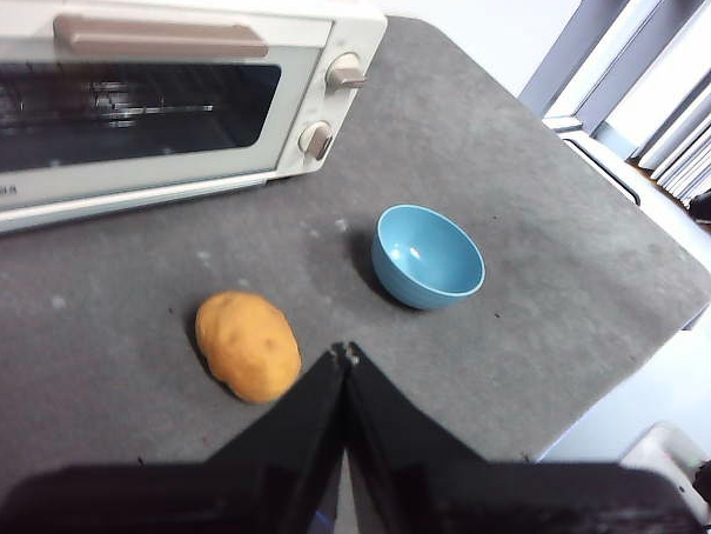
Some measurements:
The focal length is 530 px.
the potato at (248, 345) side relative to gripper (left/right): left
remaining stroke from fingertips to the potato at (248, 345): 0.234 metres
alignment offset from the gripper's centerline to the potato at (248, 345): left by 0.070 metres and down by 0.128 metres
